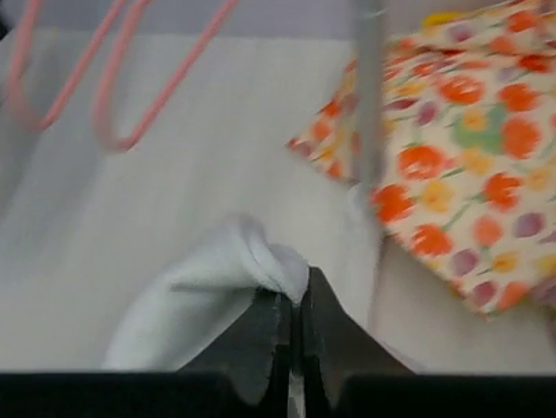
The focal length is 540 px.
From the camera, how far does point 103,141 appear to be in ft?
2.218

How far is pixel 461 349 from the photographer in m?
0.481

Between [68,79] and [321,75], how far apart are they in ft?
1.126

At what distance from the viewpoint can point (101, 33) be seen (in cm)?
79.3

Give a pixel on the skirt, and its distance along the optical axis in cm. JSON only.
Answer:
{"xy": [202, 294], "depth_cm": 13.6}

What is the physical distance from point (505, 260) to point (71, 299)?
0.416 metres

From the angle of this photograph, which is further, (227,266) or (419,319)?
(419,319)

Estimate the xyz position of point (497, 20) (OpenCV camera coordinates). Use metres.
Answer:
(0.215, -0.185, 0.520)

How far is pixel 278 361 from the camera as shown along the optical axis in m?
0.084

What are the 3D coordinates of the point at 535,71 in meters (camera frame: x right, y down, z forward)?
(0.246, -0.131, 0.504)

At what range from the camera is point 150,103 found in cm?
71.7

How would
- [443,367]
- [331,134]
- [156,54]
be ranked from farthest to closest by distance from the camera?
[156,54] → [331,134] → [443,367]

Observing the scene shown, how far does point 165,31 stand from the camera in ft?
2.614

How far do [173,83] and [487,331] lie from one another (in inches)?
19.17

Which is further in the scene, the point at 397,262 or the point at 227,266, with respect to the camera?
the point at 397,262

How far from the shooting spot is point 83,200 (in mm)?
632

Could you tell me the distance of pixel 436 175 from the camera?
0.463 meters

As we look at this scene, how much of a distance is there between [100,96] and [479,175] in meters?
0.500
